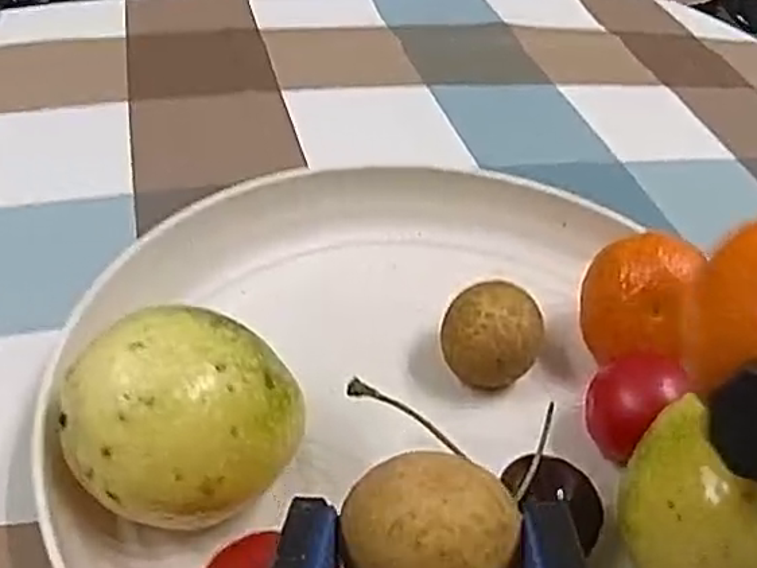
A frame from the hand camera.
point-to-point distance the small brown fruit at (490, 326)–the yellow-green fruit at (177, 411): 4 in
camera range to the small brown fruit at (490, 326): 9 in
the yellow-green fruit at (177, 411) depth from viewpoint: 6 in
